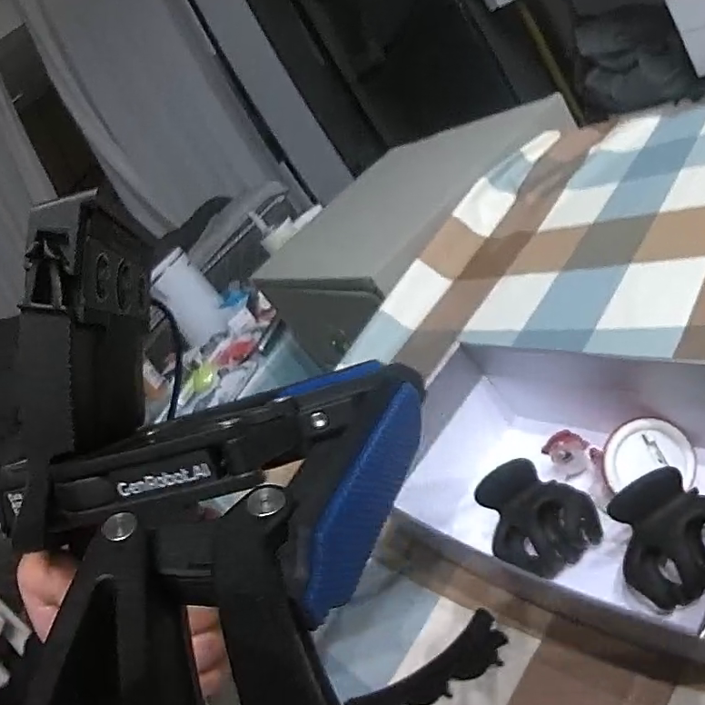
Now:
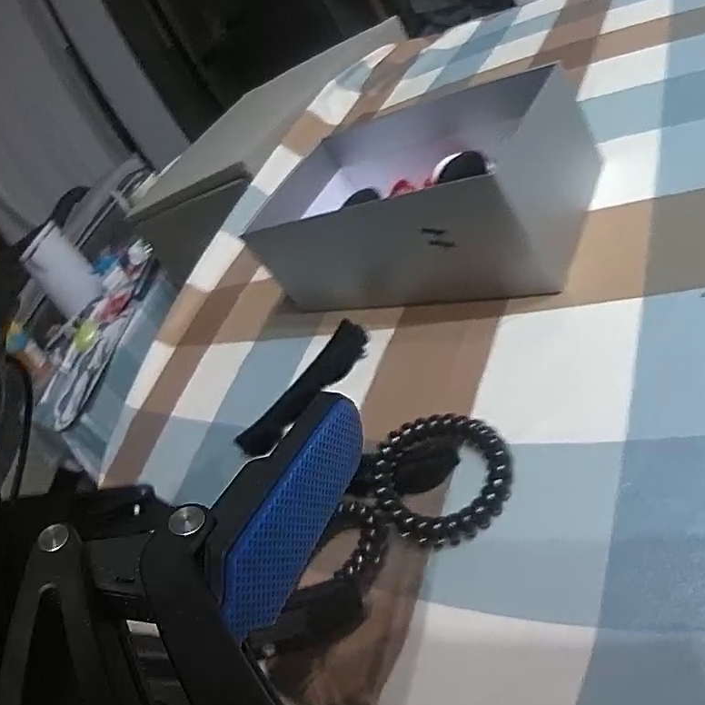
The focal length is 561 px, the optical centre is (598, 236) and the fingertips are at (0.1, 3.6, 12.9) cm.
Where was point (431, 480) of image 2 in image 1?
out of view
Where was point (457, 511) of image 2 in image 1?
out of view
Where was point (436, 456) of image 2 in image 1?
out of view
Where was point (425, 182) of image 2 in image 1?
[594, 453]
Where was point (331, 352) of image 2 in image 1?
[463, 643]
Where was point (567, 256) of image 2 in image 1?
out of view
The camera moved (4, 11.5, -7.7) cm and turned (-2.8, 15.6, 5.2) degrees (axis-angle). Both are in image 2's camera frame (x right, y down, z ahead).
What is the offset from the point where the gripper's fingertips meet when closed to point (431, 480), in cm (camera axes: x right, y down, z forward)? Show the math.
In image 1: out of view, so can't triangulate
Estimated depth ≈ 18.1 cm
Right of the camera ≈ -6.0 cm
Down from the camera ≈ 8.7 cm
Offset = (right, down, depth) - fingertips = (-6.0, 8.7, 18.1) - (0.1, 3.6, 12.9) = (-6.1, 5.1, 5.2) cm
Between the fingers? no
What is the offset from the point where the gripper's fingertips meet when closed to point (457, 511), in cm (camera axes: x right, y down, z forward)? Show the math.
In image 1: out of view, so can't triangulate
Estimated depth ≈ 16.3 cm
Right of the camera ≈ -4.6 cm
Down from the camera ≈ 9.0 cm
Offset = (right, down, depth) - fingertips = (-4.6, 9.0, 16.3) - (0.1, 3.6, 12.9) = (-4.7, 5.4, 3.4) cm
Between the fingers? no
